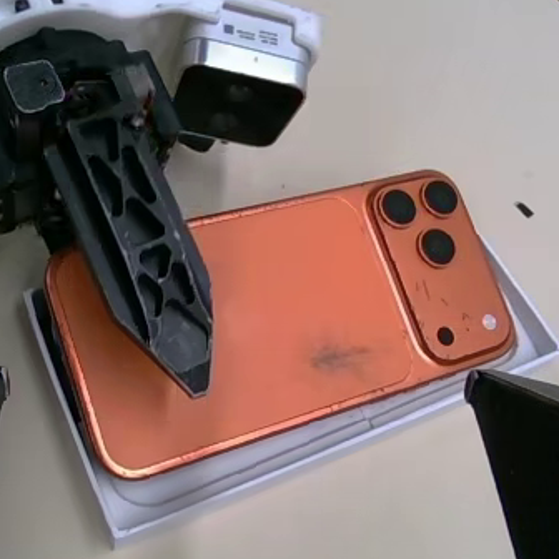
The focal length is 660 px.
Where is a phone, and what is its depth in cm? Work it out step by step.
Location: (356, 291)
Opposite edges: (244, 210), (313, 418)
Size in pixels = √((313 − 244)² + (418 − 210)²) = 219 px
Real size ≈ 7.7 cm
Depth = focal length × real size / size in pixels = 660 × 7.7 / 219 = 23.2 cm
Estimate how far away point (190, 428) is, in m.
0.212
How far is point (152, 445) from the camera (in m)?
0.207
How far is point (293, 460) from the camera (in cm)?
22.6
